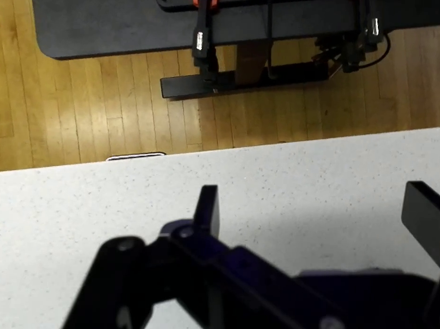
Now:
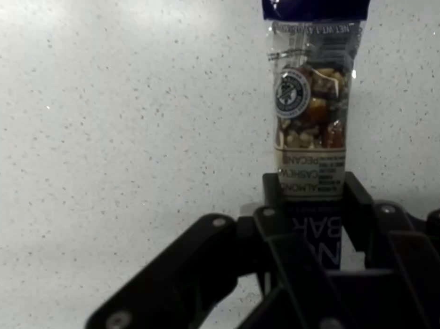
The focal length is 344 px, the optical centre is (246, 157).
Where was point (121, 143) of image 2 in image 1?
hidden
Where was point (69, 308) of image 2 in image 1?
out of view
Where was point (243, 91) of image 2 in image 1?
[304, 221]
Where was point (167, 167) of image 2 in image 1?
hidden
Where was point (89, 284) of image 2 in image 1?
out of view
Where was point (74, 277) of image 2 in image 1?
out of view
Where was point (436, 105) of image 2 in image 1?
hidden
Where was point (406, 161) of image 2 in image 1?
[407, 250]
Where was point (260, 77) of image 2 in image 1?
[313, 212]
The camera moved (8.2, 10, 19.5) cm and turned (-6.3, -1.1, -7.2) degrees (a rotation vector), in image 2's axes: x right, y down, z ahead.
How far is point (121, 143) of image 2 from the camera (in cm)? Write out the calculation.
Match in image 1: hidden, so can't triangulate
Estimated depth ≈ 28.8 cm
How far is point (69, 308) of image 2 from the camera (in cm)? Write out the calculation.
Match in image 1: out of view, so can't triangulate
Estimated depth ≈ 31.2 cm
